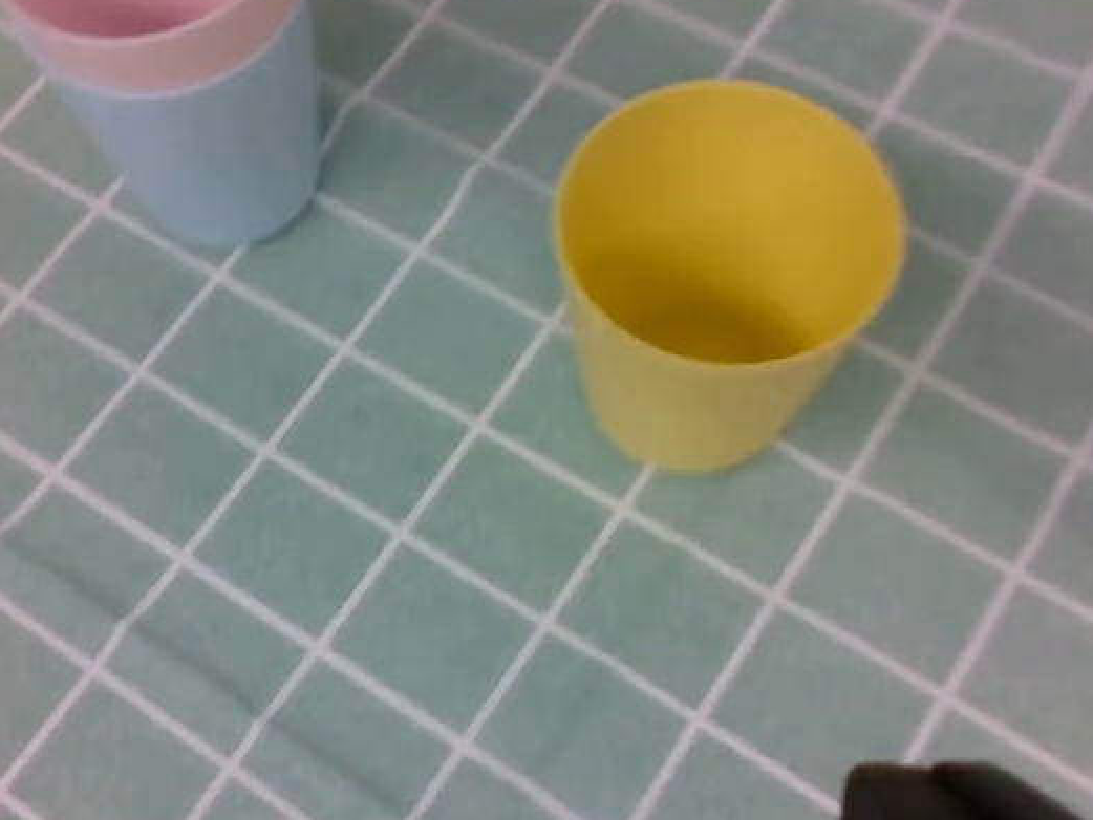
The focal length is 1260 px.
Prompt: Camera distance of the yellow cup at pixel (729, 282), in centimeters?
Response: Its depth is about 35.0 cm.

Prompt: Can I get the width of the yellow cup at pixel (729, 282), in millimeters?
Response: About 78 mm.

